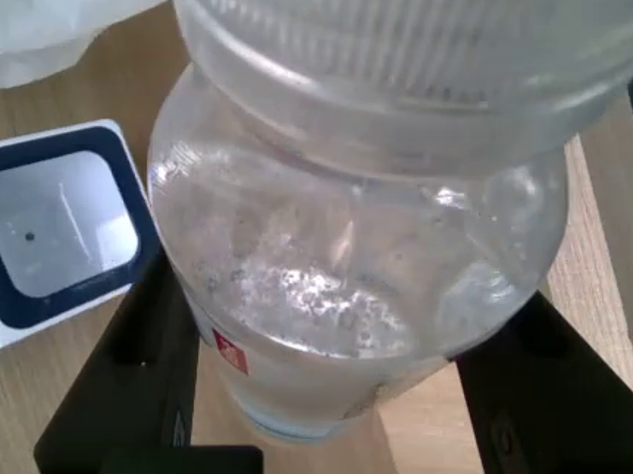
What is the direct line distance between the spot at (115, 191) and the spot at (598, 275) in inches?
9.2 inches
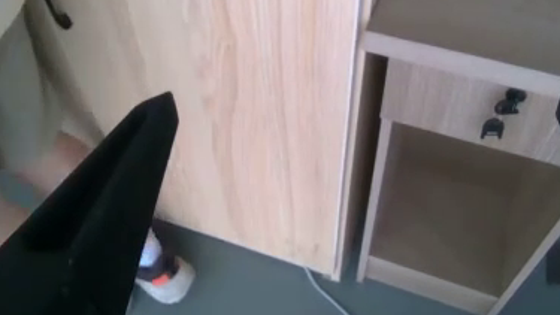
What is the direct line distance between the spot at (466, 175) and the spot at (239, 114) in inches?
24.9 inches
